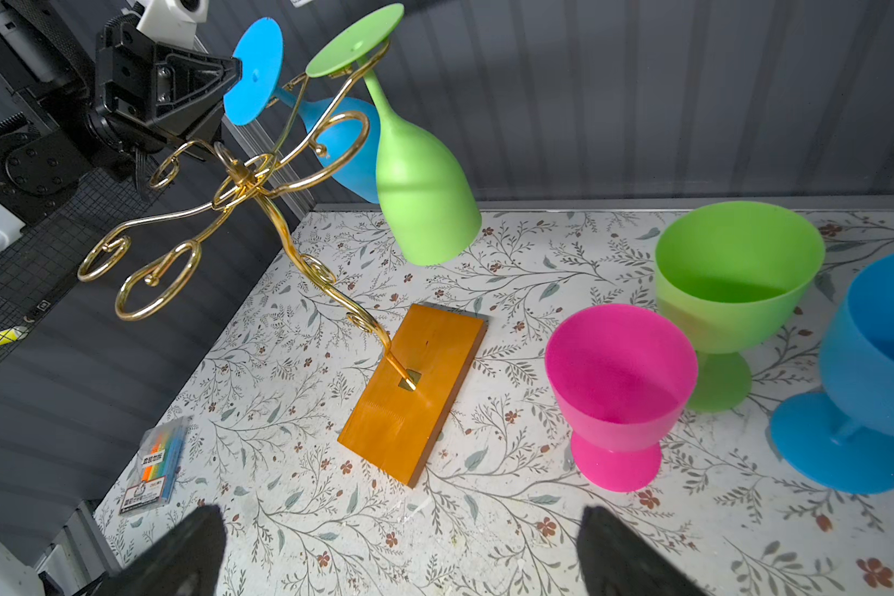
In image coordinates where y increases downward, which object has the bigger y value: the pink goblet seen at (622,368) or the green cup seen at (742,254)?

The pink goblet.

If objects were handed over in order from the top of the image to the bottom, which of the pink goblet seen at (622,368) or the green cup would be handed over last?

The pink goblet.

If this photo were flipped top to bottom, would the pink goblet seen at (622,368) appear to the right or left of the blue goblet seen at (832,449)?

Left.

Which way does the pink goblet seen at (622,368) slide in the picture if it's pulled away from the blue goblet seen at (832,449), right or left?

Left.

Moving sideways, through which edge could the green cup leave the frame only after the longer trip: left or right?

Left.

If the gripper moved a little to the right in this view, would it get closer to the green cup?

Yes.

